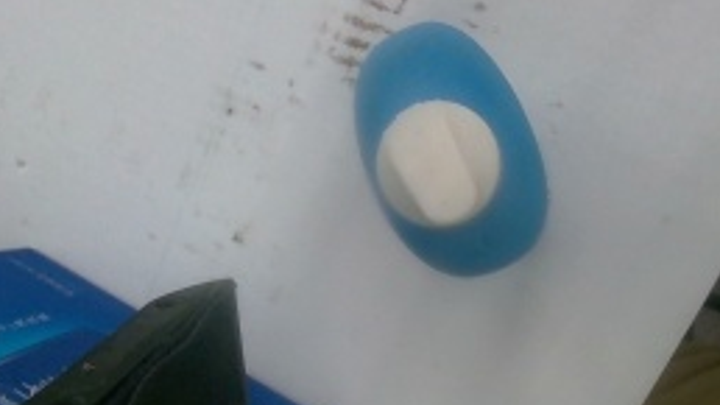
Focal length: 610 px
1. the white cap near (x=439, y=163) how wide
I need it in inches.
1.3 inches.
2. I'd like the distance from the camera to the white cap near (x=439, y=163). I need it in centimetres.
14.9 centimetres.
